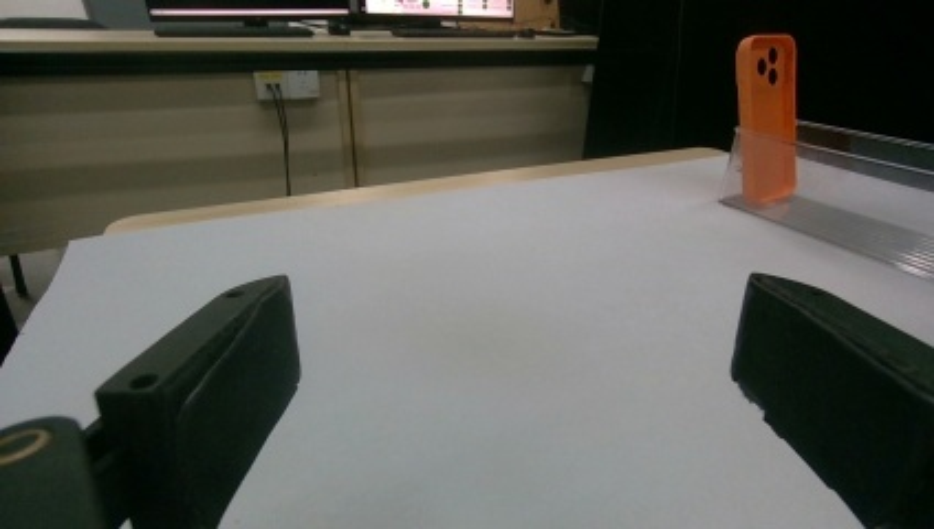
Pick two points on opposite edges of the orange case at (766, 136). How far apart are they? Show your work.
Real size ≈ 14.9 cm
Edge pixels: (765, 36), (767, 201)
Apparent size = √((767 - 765)² + (201 - 36)²) = 165 px
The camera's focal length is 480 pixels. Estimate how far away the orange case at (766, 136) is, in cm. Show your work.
Distance from the camera = focal length · real size / apparent size = 480 · 14.9 / 165 = 43.3 cm
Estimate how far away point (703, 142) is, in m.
1.335
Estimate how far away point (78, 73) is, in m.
1.093
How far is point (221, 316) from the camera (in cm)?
7.6
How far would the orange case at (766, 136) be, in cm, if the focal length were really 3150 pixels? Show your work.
Distance from the camera = focal length · real size / apparent size = 3150 · 14.9 / 165 = 284.5 cm
